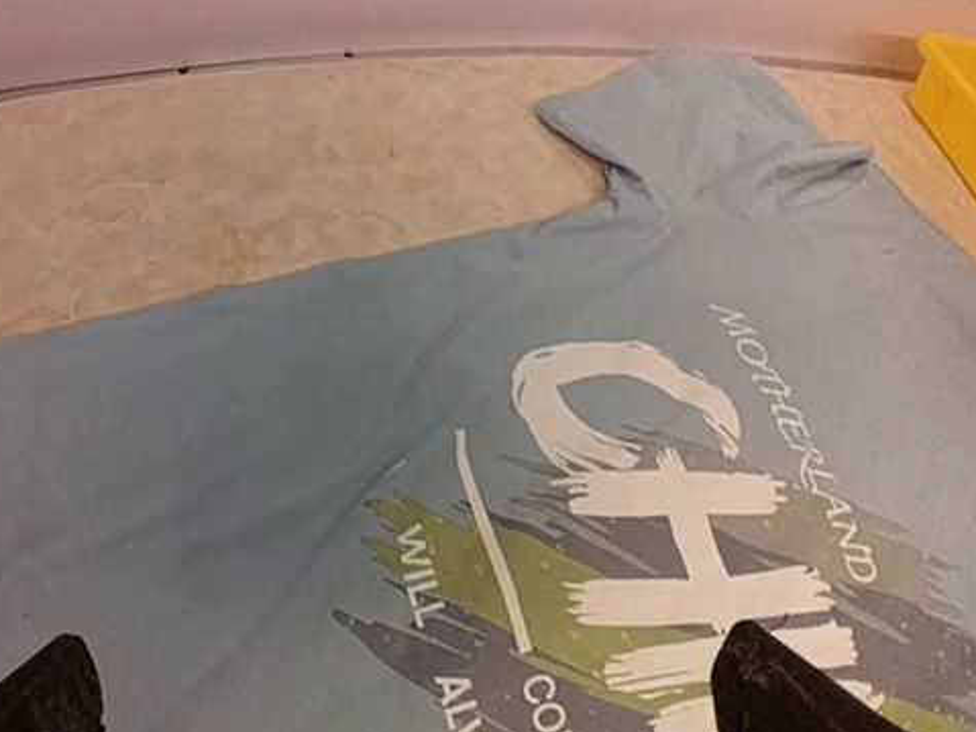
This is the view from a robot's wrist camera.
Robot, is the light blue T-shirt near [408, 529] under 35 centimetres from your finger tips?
yep
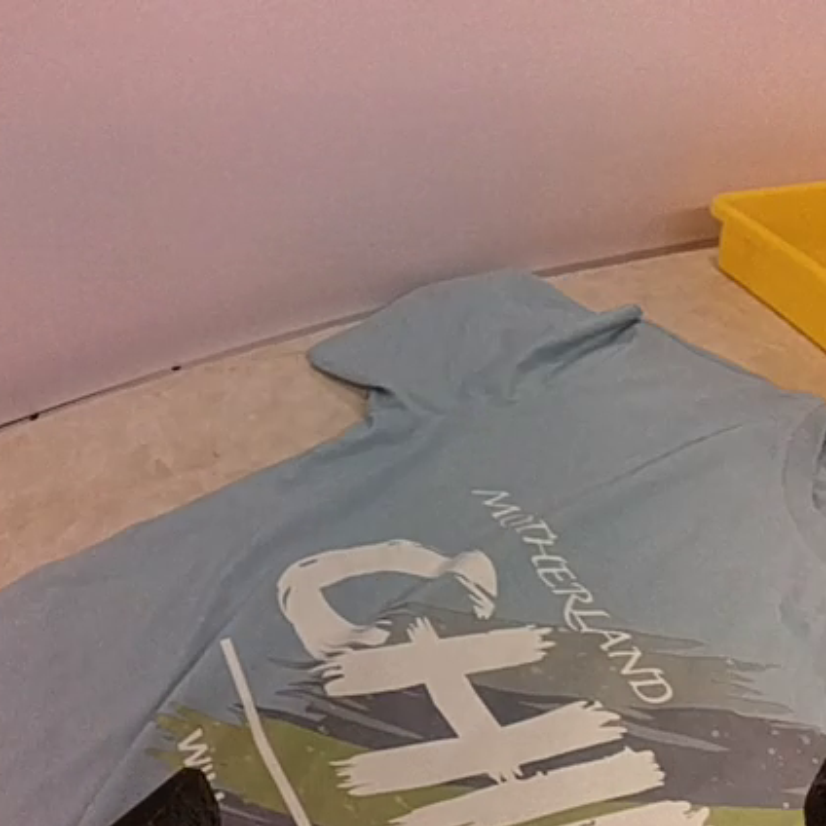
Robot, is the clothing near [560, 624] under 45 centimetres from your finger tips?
yep
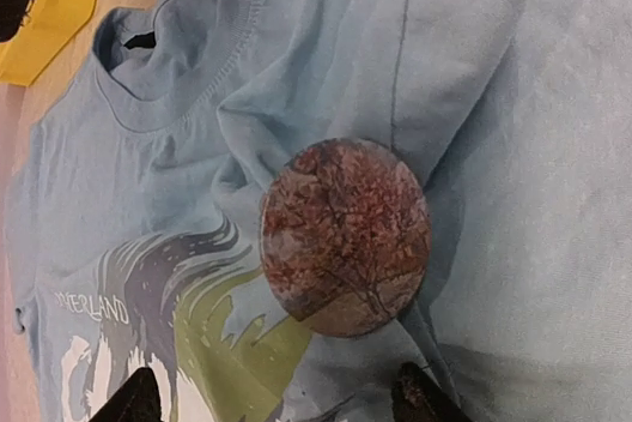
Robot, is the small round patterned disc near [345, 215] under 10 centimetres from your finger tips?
yep
